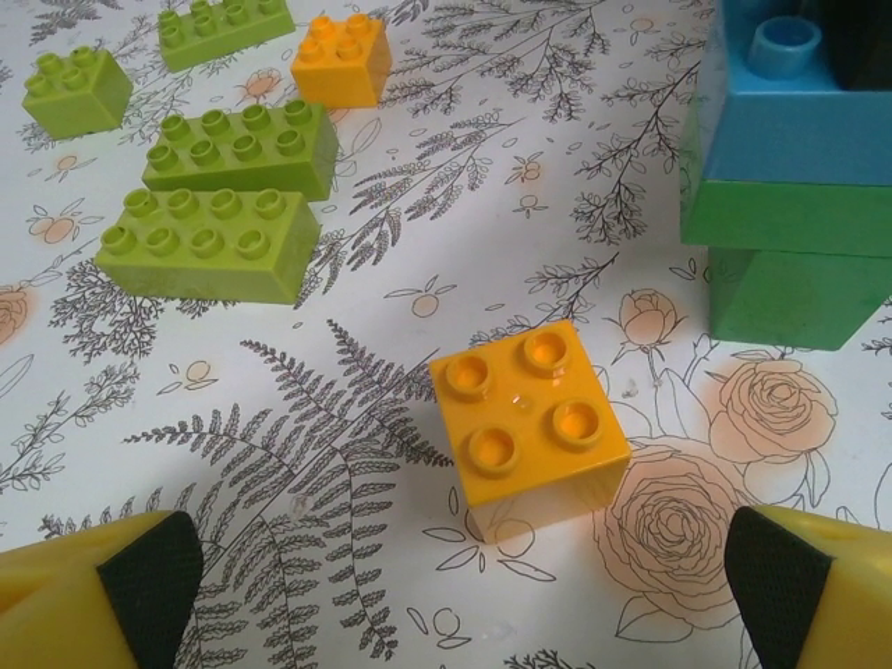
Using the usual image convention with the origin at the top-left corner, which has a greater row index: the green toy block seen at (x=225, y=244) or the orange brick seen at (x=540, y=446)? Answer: The orange brick
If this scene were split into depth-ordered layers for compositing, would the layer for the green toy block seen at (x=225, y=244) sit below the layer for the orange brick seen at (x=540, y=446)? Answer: Yes
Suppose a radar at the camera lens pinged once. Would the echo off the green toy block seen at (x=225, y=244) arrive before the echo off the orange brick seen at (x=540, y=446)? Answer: No
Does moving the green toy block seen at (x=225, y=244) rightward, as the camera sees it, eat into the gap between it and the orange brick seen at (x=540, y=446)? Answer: Yes
